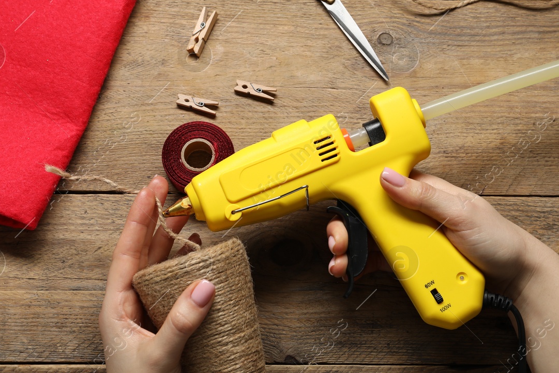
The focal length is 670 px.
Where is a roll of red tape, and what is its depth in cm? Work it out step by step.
Position in the image: (193, 151)
Edge pixels: (164, 170), (223, 131)
Span in the image = sqrt((223 - 164)^2 + (170 - 131)^2) = 71 px
Real span ≈ 4.6 cm
Depth = focal length * real span / span in the image = 670 * 4.6 / 71 = 43.4 cm
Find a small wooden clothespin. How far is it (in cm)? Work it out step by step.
Position in the image: (201, 32)
Edge pixels: (193, 53), (213, 10)
Span in the image = sqrt((213 - 193)^2 + (53 - 10)^2) = 47 px
Real span ≈ 3.2 cm
Depth = focal length * real span / span in the image = 670 * 3.2 / 47 = 45.6 cm
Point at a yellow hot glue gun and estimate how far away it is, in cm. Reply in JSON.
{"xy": [359, 187], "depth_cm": 39.0}
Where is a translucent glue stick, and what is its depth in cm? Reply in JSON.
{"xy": [526, 78], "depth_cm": 41.7}
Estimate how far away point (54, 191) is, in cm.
44.8
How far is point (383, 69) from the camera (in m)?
0.460
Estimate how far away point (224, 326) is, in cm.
37.9
